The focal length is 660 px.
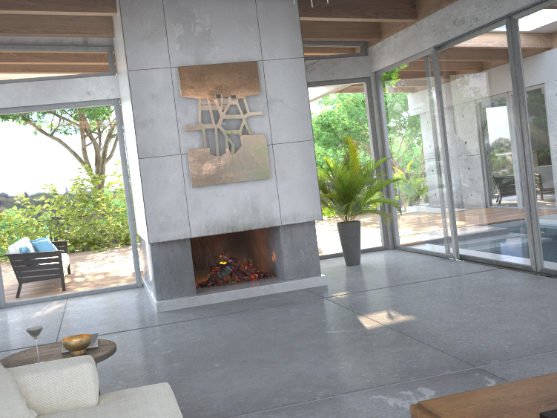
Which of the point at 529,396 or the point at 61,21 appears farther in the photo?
the point at 61,21

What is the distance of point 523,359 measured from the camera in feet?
14.2

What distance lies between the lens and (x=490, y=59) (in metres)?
7.46

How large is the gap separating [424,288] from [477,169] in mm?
1877

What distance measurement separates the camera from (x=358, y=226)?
9.01 metres

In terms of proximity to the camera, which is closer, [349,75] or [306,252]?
[306,252]

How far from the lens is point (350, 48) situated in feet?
33.2

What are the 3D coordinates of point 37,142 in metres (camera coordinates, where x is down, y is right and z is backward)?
(-0.91, -3.31, -8.90)

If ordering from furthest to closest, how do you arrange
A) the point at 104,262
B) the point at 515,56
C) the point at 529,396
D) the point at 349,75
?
the point at 349,75 → the point at 104,262 → the point at 515,56 → the point at 529,396

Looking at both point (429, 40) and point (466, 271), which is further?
point (429, 40)

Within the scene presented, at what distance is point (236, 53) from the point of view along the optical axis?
24.4ft

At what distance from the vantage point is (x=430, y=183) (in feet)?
29.4

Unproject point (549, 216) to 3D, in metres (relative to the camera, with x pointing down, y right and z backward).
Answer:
(0.07, 2.78, -6.86)

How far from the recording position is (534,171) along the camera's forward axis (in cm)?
700

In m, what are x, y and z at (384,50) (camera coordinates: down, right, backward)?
(-2.32, 1.55, -9.62)

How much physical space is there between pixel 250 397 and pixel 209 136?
382cm

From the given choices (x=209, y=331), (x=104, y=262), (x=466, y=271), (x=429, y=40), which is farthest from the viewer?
(x=104, y=262)

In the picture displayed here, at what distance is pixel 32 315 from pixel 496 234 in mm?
5659

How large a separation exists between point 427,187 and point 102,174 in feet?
14.8

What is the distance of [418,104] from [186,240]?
3.77 m

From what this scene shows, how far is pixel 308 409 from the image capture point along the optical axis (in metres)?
3.85

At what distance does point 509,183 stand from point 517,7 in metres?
1.90

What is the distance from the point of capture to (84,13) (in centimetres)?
749
